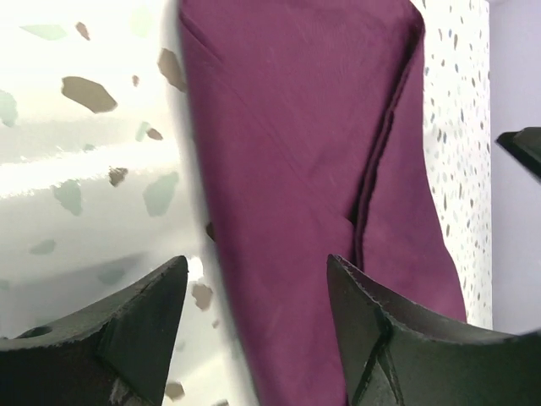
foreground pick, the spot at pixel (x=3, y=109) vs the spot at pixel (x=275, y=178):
The spot at pixel (x=3, y=109)
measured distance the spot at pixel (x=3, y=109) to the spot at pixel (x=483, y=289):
796 millimetres
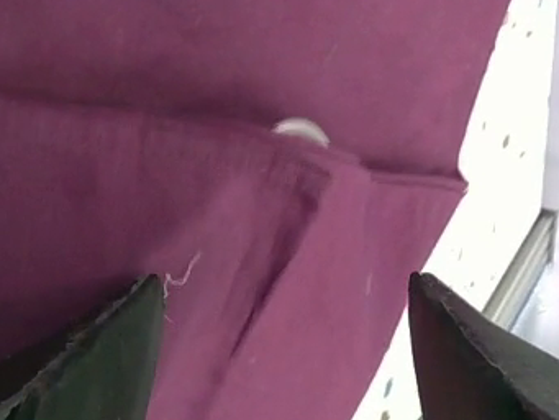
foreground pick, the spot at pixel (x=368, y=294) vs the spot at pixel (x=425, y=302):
The spot at pixel (x=425, y=302)
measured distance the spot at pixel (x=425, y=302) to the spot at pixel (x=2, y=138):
92 millimetres
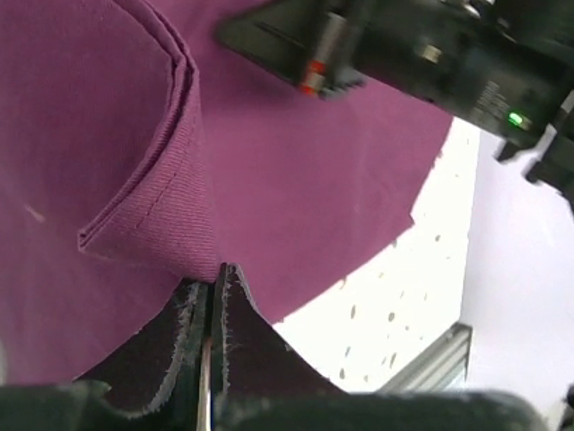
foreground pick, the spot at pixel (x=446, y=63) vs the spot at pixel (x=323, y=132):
The spot at pixel (x=446, y=63)
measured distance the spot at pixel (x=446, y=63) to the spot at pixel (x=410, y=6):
39 millimetres
